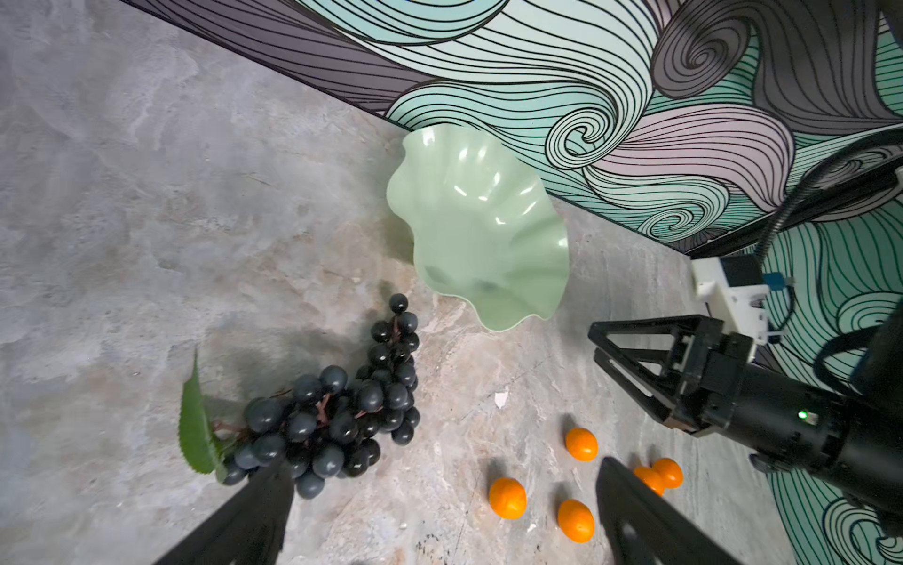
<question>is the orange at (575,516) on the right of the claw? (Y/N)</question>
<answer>Y</answer>
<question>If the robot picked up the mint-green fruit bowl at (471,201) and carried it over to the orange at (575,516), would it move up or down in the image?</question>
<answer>down</answer>
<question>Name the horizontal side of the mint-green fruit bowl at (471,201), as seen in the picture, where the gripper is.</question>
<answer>left</answer>
